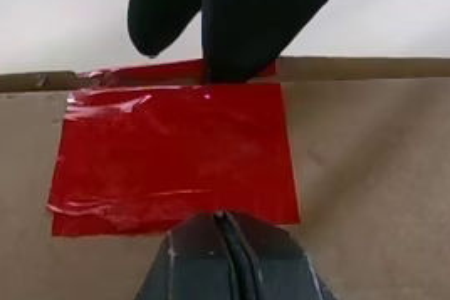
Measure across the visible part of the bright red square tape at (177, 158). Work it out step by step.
Actual span ≈ 4.3 cm
Endpoints: (56, 163), (289, 155)
Apparent span = √((289 - 56)² + (163 - 155)²) = 233 px
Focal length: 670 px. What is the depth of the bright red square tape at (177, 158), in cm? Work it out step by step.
Depth = focal length × actual span / apparent span = 670 × 4.3 / 233 = 12.4 cm
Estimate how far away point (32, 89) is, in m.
0.142
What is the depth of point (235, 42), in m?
0.135
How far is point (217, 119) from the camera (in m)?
0.130
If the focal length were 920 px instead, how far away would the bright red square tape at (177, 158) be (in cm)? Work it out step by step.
Depth = focal length × actual span / apparent span = 920 × 4.3 / 233 = 17.0 cm
